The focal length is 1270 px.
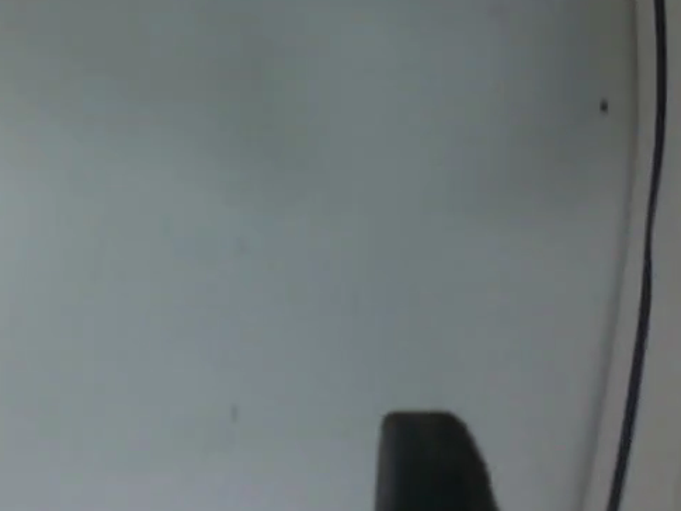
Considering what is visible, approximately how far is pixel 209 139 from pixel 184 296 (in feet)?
0.065

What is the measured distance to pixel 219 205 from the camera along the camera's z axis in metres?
0.155

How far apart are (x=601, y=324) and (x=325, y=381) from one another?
39 mm

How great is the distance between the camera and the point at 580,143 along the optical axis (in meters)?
0.169

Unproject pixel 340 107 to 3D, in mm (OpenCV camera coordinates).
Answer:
(0, -18, 158)

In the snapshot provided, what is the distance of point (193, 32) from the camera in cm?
15.0

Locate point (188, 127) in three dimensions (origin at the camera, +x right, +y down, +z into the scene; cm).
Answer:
(-1.8, -1.6, 15.2)

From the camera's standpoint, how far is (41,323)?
0.497ft

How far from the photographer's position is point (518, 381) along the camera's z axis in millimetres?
172

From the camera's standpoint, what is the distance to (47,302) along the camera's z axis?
0.496 ft

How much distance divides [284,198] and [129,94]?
0.023 metres

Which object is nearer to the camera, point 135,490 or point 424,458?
point 424,458

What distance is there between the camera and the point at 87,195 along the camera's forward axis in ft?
0.493

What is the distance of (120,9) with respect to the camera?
5.79 inches

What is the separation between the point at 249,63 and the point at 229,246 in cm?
2.3

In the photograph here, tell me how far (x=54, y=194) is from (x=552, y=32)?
0.219ft

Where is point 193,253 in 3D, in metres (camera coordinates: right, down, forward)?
(-0.018, 0.000, 0.155)

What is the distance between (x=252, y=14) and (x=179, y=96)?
0.013 metres

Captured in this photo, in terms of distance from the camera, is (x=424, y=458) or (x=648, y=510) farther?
(x=648, y=510)

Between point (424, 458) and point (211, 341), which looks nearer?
point (424, 458)

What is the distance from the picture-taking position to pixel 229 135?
15.4 cm
